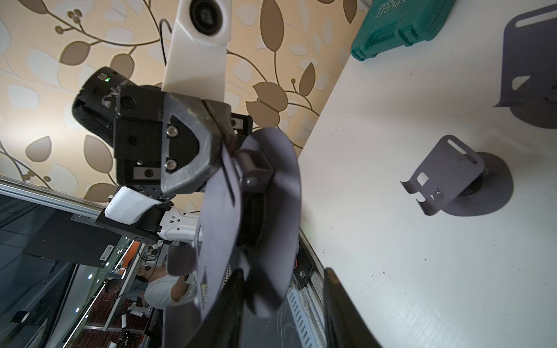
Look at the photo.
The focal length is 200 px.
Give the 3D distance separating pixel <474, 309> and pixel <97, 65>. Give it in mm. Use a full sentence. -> Going straight from pixel <474, 309> to pixel <97, 65> covers 936 mm.
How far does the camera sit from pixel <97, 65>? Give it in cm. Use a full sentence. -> In this image, the depth of pixel <97, 65> is roughly 57.0 cm.
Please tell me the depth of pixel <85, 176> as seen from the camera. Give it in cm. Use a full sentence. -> Looking through the camera, pixel <85, 176> is about 64.0 cm away.
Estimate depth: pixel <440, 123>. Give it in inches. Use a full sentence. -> From where the picture was taken, pixel <440, 123> is about 12.5 in away.
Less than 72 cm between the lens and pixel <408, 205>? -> yes
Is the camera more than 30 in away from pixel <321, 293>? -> no
